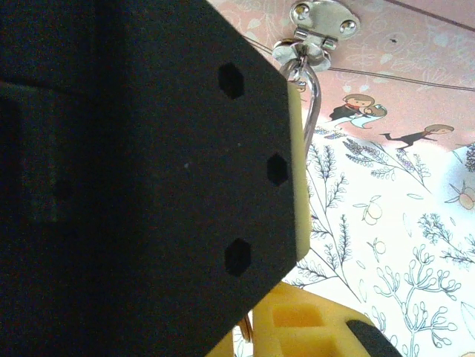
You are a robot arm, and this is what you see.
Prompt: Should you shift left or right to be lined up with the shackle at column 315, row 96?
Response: Right

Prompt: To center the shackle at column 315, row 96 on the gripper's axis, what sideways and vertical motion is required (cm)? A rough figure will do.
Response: 3 centimeters right, 5 centimeters up

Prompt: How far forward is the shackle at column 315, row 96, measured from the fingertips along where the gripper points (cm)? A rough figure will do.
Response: 6 centimeters

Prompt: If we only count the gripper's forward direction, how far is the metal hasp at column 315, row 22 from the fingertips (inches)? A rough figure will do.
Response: 2 inches

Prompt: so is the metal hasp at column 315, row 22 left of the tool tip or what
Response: No

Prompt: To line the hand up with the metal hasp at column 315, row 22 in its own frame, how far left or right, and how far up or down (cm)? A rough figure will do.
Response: 3 centimeters right, 8 centimeters up

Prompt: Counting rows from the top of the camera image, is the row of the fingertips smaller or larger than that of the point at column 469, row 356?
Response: Smaller

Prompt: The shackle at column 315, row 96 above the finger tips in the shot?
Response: Yes

